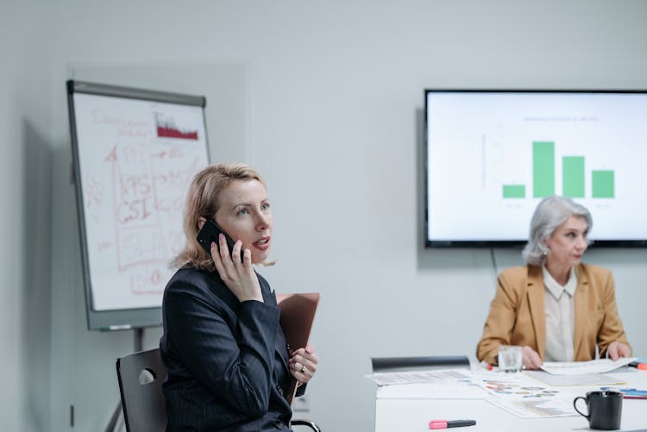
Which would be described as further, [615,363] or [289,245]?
[289,245]

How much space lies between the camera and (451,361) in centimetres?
240

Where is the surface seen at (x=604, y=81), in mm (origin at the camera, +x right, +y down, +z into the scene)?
(1512, -725, 3549)

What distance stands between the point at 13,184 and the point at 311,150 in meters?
1.44

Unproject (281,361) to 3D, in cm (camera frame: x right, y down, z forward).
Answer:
(-12, 41, 185)

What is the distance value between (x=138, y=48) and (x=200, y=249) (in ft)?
6.74

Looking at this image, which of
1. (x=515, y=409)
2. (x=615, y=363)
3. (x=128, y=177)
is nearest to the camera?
(x=515, y=409)

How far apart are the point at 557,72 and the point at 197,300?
267 cm

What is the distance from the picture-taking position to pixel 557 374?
2.23m

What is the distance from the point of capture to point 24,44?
9.95ft

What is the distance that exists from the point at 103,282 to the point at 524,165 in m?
2.18

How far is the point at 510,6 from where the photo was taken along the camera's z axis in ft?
11.6

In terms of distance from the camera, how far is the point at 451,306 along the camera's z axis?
3.49 metres

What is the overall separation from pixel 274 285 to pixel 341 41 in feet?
4.39

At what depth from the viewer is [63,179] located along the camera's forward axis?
338 cm

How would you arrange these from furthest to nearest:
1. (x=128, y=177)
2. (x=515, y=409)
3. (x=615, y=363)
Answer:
(x=128, y=177), (x=615, y=363), (x=515, y=409)

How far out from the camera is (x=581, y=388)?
2021mm

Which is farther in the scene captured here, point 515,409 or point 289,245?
point 289,245

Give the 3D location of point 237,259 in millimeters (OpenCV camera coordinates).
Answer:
(-220, 111, 1691)

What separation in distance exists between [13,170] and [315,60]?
158 centimetres

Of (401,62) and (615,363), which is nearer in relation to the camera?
(615,363)

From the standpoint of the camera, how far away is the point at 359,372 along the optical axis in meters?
3.44

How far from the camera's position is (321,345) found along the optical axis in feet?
11.3
